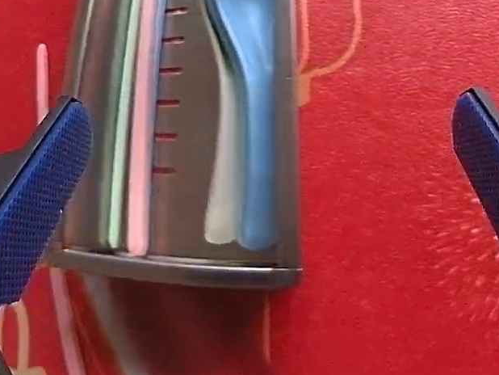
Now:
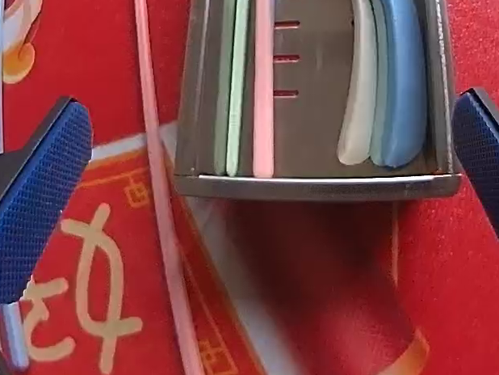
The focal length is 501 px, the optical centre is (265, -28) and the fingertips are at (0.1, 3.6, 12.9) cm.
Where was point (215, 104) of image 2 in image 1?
[99, 180]
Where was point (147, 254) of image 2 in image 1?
[48, 312]
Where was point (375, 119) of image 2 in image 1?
[237, 201]
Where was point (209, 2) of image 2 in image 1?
[80, 86]
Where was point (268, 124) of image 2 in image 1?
[144, 202]
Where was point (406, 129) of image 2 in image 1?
[259, 216]
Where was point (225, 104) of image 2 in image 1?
[108, 180]
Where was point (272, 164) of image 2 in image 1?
[147, 241]
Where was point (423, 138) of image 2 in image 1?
[275, 226]
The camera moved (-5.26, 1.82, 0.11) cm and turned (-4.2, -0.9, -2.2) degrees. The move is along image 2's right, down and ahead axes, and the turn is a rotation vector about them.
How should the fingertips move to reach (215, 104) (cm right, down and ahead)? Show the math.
In image 1: (99, 180)
Lens distortion: too large to triangulate
Estimated depth ≈ 18.9 cm
Right of the camera = (x − centre x) × depth / focal length = (215 − 265) × 18.9 / 501 = -1.9 cm
Down from the camera = (y − centre y) × depth / focal length = (104 − (-28)) × 18.9 / 501 = 5.0 cm
Offset = (right, down, depth) − fingertips = (-1.9, 5.0, 18.9) − (0.1, 3.6, 12.9) = (-2.0, 1.4, 6.0) cm
If I closed now, would that point be between the fingertips? no
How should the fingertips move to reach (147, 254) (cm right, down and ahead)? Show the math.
In image 1: (48, 312)
Lens distortion: too large to triangulate
Estimated depth ≈ 18.7 cm
Right of the camera ≈ -5.1 cm
Down from the camera ≈ 12.2 cm
Offset = (right, down, depth) − fingertips = (-5.1, 12.2, 18.7) − (0.1, 3.6, 12.9) = (-5.2, 8.6, 5.8) cm
If I closed now, would that point be between the fingertips? no
